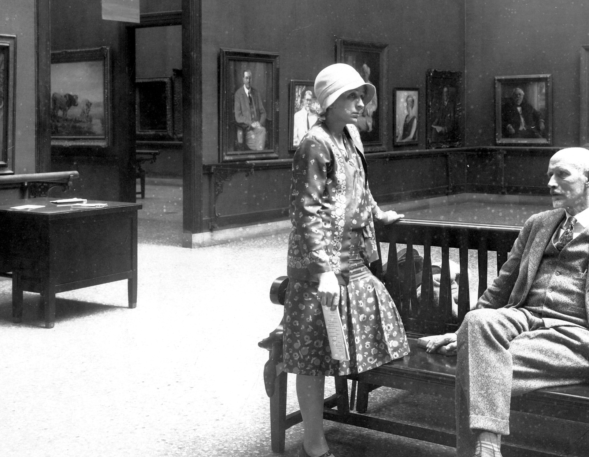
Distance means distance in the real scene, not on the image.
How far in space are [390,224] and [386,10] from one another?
12.1 meters

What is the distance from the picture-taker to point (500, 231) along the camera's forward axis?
4.80 m

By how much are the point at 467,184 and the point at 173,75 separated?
726cm

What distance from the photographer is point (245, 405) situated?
5674 millimetres

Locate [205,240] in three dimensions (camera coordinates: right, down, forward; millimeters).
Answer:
(-1254, 171, 12946)

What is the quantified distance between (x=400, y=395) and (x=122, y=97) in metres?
10.3

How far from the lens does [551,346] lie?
3909 millimetres

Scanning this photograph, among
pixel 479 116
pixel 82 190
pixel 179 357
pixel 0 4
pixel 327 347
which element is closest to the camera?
pixel 327 347

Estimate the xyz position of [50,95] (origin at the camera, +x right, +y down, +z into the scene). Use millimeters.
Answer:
(-3201, -1747, 12130)

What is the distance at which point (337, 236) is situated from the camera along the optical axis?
4.25 meters

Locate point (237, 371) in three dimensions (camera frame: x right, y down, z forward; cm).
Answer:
(-40, 100, 647)

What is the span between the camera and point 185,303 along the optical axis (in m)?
8.93

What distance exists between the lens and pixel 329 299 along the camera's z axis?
13.2 feet

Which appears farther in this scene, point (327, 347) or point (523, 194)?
point (523, 194)

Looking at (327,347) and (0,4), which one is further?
(0,4)

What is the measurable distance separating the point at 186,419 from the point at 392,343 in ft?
5.36

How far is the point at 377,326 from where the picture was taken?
4.36 metres

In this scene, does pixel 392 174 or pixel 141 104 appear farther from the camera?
pixel 141 104

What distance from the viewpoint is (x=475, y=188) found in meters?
18.8

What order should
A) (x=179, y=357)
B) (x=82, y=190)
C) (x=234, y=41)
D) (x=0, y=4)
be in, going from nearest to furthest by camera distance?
(x=179, y=357)
(x=0, y=4)
(x=234, y=41)
(x=82, y=190)

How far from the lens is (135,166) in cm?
1604

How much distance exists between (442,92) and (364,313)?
1441 cm

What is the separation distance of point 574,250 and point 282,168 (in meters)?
10.4
